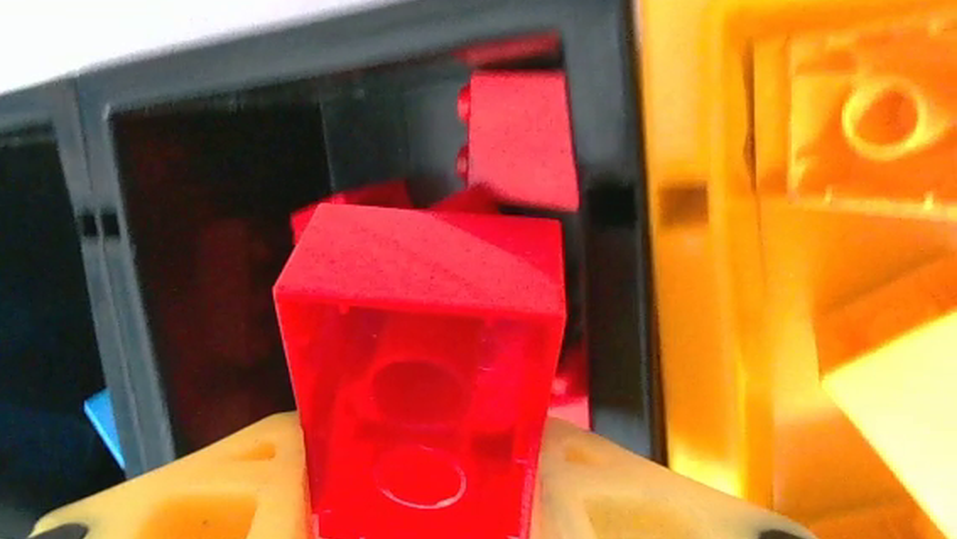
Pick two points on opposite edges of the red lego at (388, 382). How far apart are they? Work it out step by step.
Actual span ≈ 2.9 cm
Opposite edges: (291, 374), (547, 396)
Span in pixels = sqrt((547 - 291)^2 + (396 - 374)^2) = 257 px
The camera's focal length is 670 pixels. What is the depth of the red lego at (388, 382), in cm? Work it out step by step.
Depth = focal length * actual span / span in pixels = 670 * 2.9 / 257 = 7.6 cm
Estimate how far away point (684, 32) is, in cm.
8.8
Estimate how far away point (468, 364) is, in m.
0.073
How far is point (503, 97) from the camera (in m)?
0.154
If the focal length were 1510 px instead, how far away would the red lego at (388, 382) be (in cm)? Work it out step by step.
Depth = focal length * actual span / span in pixels = 1510 * 2.9 / 257 = 17.0 cm
